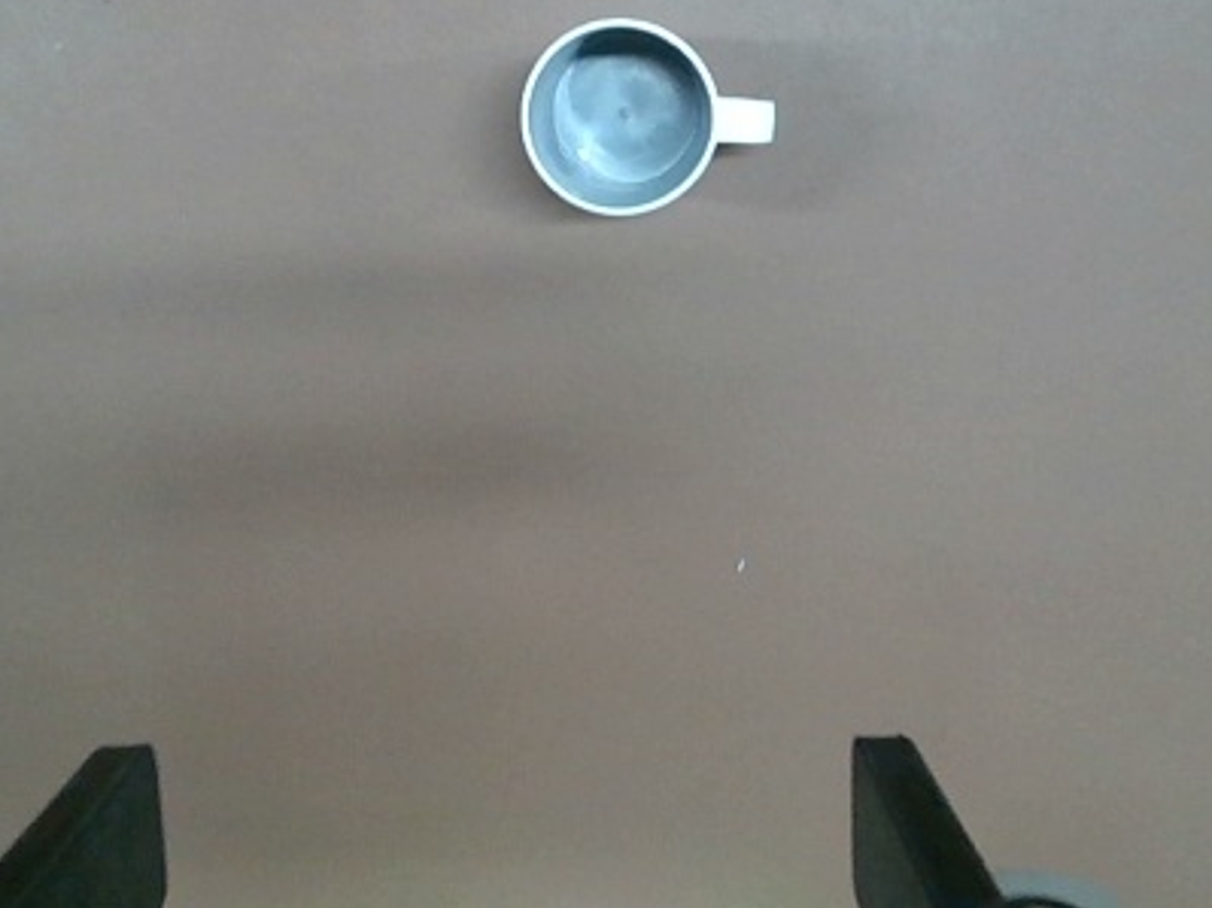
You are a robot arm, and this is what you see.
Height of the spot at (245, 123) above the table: 0.0 cm
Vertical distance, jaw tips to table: 44.5 cm
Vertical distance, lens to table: 59.0 cm
